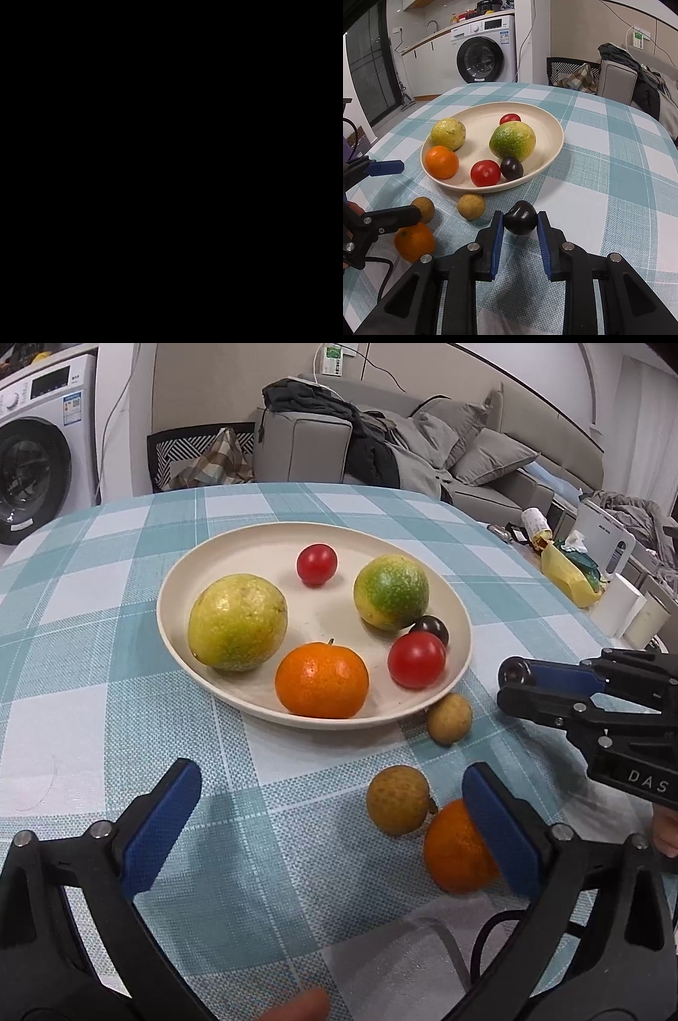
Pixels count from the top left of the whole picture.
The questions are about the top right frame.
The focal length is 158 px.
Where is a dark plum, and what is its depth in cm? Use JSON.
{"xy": [520, 217], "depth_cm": 11.3}
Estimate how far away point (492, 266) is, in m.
0.071
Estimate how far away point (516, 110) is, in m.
0.261
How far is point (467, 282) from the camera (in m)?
0.055
